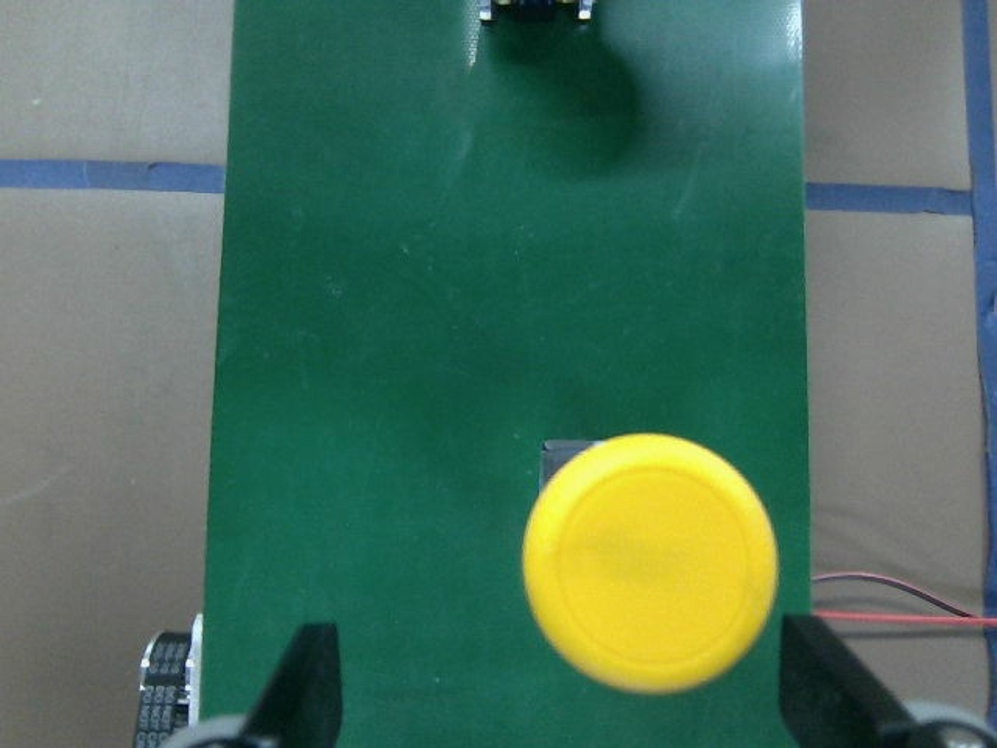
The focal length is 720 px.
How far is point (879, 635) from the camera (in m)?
0.250
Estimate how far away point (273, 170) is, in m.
0.182
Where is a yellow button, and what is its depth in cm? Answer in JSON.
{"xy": [651, 564], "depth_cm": 13.5}
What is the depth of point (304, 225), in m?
0.181
